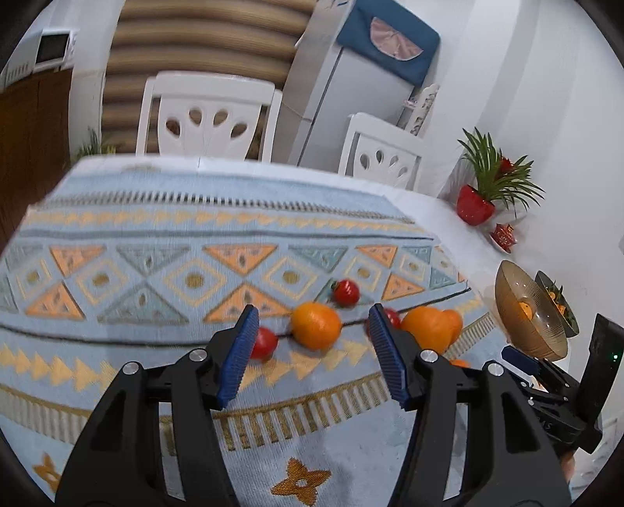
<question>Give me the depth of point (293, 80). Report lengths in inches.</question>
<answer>~44.4 inches</answer>
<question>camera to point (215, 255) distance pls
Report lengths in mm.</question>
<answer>~240 millimeters</answer>
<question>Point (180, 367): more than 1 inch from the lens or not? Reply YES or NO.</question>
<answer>YES</answer>
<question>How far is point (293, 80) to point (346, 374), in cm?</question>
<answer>~143.1 centimeters</answer>
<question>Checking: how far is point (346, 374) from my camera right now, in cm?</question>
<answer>~19.1 centimeters</answer>
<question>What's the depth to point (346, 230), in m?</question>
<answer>~0.357 meters</answer>
